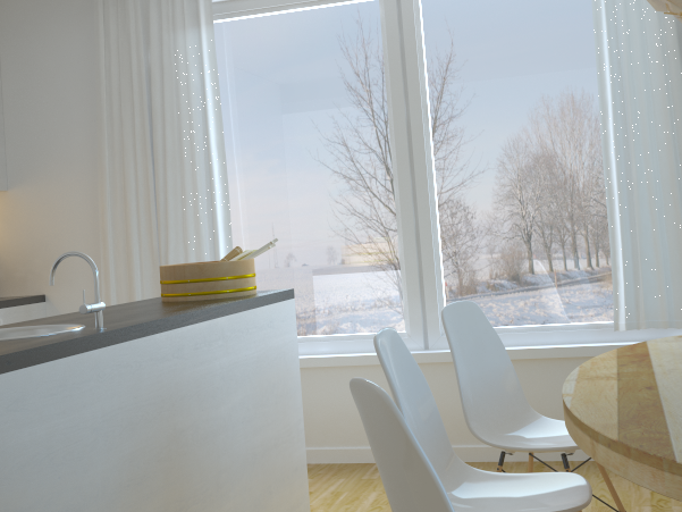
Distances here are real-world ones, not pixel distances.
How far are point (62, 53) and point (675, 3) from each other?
12.9ft

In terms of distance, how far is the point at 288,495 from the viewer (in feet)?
12.9

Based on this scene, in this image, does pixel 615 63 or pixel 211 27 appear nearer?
pixel 615 63

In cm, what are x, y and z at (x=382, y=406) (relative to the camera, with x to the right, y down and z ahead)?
(7, 25, 167)

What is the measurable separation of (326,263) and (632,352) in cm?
237

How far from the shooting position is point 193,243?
5271 mm

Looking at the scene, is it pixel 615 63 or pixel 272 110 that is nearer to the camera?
pixel 615 63

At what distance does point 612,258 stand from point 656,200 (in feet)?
1.13

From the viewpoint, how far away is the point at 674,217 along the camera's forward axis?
463 centimetres

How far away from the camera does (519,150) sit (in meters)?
5.00

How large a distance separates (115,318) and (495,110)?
258 cm

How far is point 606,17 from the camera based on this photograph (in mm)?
4703

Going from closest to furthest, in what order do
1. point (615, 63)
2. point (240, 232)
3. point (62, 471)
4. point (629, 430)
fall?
point (629, 430) < point (62, 471) < point (615, 63) < point (240, 232)

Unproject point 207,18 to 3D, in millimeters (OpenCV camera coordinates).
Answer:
(-715, -1266, 5276)

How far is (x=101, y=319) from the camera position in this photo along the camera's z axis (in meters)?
2.71

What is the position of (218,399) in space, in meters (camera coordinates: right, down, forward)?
(-0.40, 0.47, 3.32)

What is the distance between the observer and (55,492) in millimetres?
2353

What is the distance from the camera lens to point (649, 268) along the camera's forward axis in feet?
15.3

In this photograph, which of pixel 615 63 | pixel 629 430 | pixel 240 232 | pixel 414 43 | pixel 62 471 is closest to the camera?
pixel 629 430

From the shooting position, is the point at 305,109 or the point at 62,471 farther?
the point at 305,109

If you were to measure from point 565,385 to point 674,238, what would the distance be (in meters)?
2.26

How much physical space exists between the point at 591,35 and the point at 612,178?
0.72m

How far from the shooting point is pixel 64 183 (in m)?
5.57
